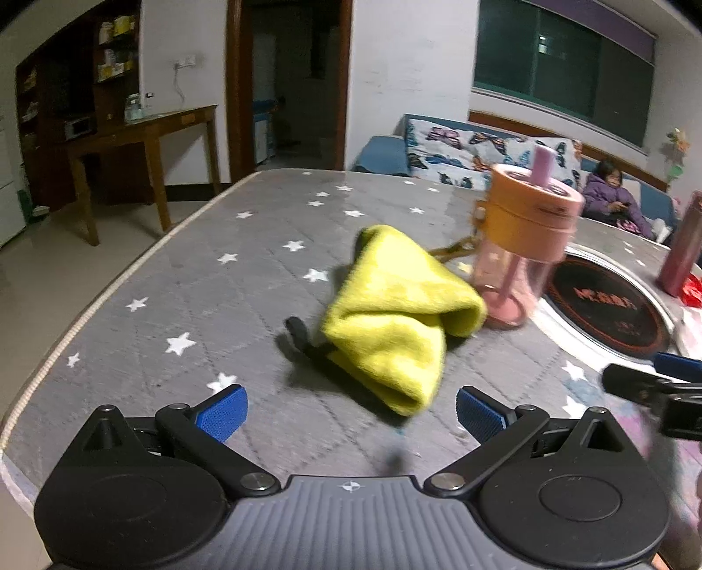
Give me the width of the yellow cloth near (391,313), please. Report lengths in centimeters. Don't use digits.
Eight centimetres.
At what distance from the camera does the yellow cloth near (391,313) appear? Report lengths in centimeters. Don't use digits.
Twenty centimetres.
